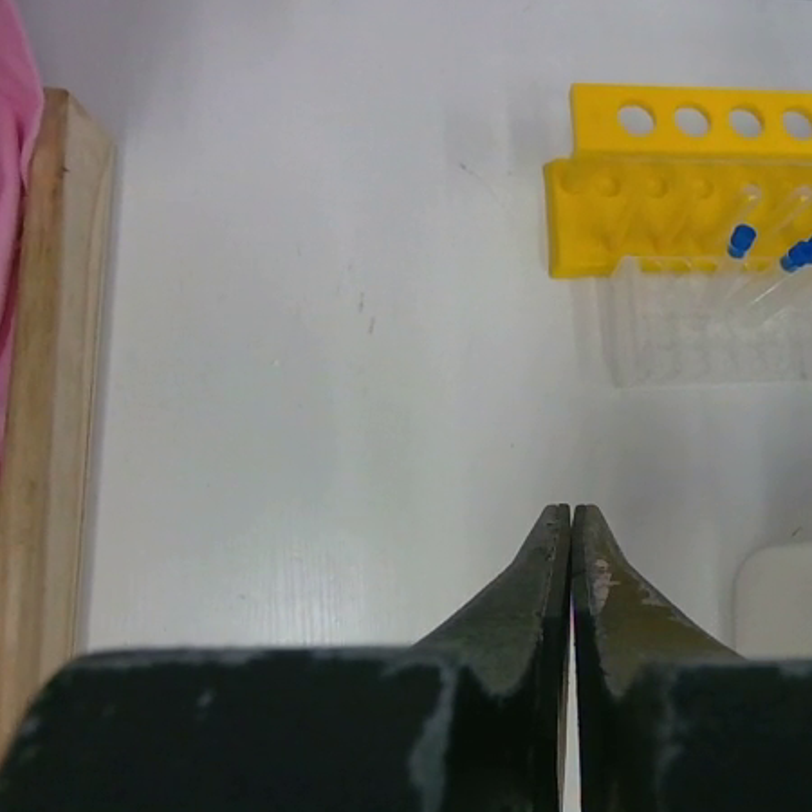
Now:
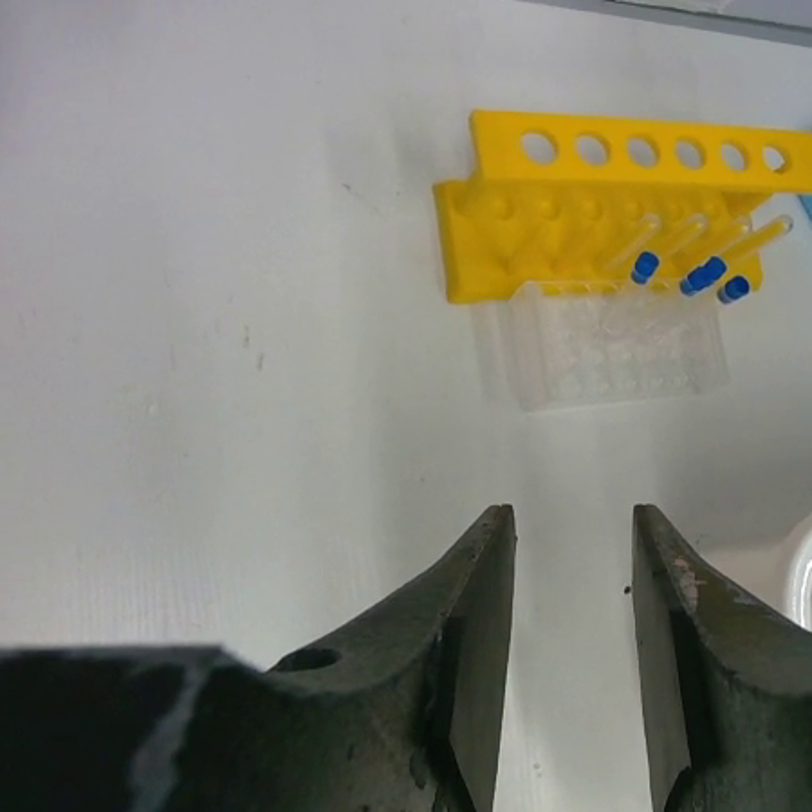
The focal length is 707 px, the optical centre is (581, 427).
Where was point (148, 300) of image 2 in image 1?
[281, 268]
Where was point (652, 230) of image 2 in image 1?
[751, 202]
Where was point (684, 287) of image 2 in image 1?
[785, 263]
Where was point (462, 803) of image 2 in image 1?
on the gripper
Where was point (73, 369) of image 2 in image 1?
[215, 326]
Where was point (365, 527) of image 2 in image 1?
[454, 487]
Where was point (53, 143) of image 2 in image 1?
[216, 132]
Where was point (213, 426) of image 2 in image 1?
[327, 383]
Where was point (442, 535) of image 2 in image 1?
[527, 501]
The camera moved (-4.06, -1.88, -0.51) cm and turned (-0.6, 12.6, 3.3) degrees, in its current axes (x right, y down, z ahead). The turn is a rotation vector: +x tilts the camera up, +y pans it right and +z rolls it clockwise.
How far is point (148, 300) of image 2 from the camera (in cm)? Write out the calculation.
Match in image 1: (281, 268)
Lens distortion: small
With the camera's turn undone = (281, 268) rotated by (0.6, -12.6, -3.3) degrees = (63, 263)
Disparity in x = 63 − 148 = -85 px
Pixels from centre = 63 − 581 = -518 px
Depth = (focal length × move right − pixels from centre × move ahead) ÷ disparity = (707 × (-4.06) − (-518) × (-0.51)) ÷ (-85) = (-2870.42 − 264.18) ÷ (-85) = -3134.6 ÷ (-85) = 36.9 cm
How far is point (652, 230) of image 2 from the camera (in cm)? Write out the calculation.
Match in image 1: (751, 202)
Lens distortion: small
With the camera's turn undone = (751, 202) rotated by (0.6, -12.6, -3.3) degrees = (580, 195)
Disparity in x = 580 − 652 = -72 px
Pixels from centre = 580 − 581 = -1 px
Depth = (focal length × move right − pixels from centre × move ahead) ÷ disparity = (707 × (-4.06) − (-1) × (-0.51)) ÷ (-72) = (-2870.42 − 0.51) ÷ (-72) = -2870.93 ÷ (-72) = 39.9 cm
